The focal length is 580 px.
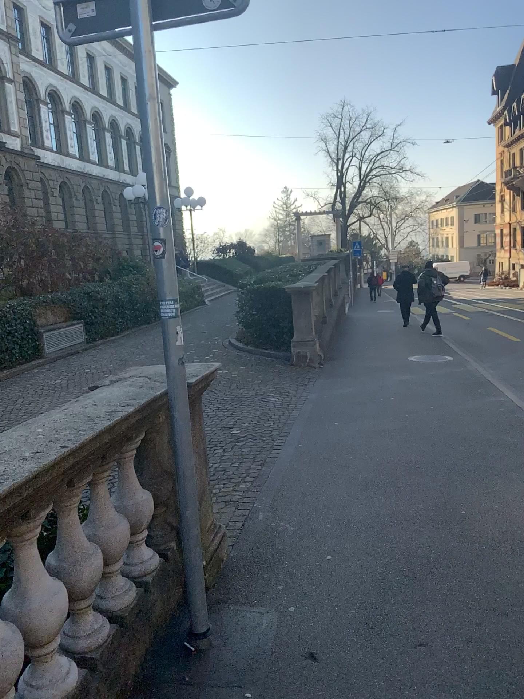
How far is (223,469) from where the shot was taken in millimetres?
4645

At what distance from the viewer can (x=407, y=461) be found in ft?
14.8

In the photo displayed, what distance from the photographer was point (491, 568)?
9.63 feet

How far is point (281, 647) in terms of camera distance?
93.1 inches

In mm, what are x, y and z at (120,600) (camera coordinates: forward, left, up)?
(2199, 534, -981)

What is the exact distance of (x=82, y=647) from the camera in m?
1.99

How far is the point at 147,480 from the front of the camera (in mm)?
2859

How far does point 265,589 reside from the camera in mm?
2789

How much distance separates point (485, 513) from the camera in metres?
3.57

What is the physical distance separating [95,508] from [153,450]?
2.18 ft

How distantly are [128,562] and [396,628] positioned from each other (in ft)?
3.88

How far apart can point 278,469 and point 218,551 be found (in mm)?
1437

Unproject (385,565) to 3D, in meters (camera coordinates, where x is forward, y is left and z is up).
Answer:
(2.98, -0.64, -1.15)

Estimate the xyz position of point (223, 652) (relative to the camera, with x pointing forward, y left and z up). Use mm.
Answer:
(2338, 149, -1253)

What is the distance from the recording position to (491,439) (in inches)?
195

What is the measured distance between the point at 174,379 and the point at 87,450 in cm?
69

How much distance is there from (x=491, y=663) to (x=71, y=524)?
1679mm
